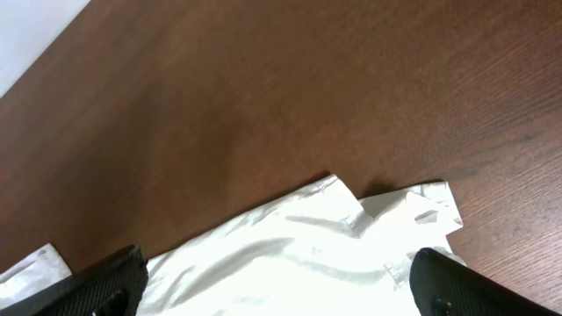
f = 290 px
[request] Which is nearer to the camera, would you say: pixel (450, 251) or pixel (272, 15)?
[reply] pixel (450, 251)
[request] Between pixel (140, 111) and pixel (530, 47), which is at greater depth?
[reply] pixel (140, 111)
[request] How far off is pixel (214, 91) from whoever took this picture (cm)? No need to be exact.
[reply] 31 centimetres
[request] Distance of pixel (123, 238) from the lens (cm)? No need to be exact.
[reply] 34 centimetres
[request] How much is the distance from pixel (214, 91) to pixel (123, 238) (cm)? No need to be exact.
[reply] 21 centimetres
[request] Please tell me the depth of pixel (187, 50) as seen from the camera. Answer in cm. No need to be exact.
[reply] 32 centimetres
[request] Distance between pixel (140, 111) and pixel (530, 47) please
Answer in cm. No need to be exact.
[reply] 39 centimetres
